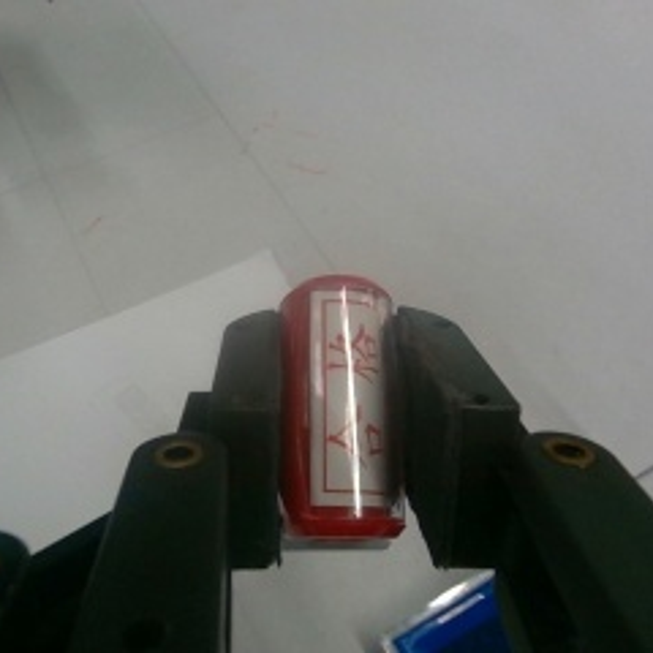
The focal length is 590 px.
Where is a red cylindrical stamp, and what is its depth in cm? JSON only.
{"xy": [338, 455], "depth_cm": 8.7}
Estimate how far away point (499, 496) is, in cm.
7.5
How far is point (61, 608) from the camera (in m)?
0.063
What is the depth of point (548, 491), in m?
0.063
